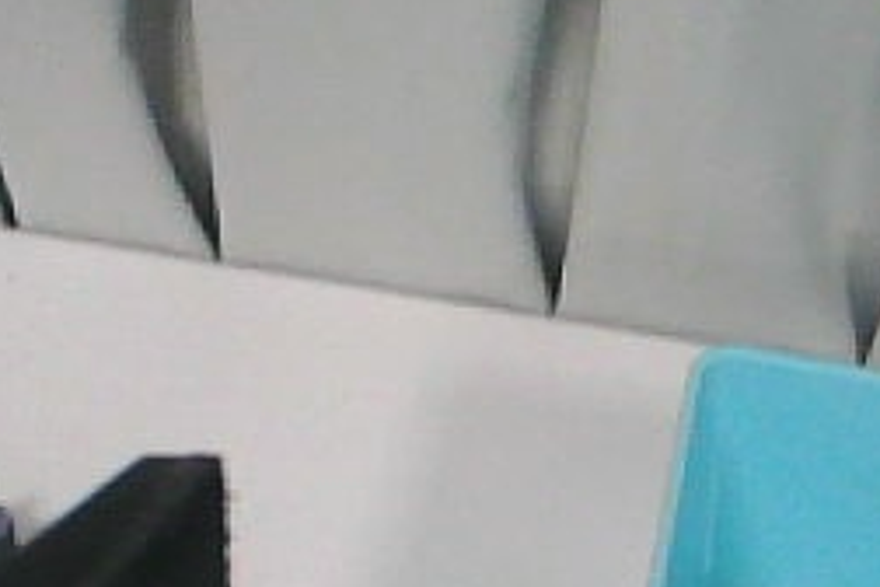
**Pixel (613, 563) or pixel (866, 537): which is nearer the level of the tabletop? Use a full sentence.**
Of pixel (613, 563) and pixel (866, 537), pixel (613, 563) is lower.

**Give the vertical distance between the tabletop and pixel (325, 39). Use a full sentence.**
Measured up from the tabletop, pixel (325, 39) is at 5in.

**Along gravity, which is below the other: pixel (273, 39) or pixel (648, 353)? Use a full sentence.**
Of pixel (273, 39) and pixel (648, 353), pixel (648, 353) is lower.

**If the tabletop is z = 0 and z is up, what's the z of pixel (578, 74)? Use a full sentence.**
Pixel (578, 74) is 4in above the tabletop.

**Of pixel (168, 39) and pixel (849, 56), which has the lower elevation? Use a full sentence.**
The one that's lower is pixel (168, 39).

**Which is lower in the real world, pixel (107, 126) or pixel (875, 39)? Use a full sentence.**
The one that's lower is pixel (107, 126).

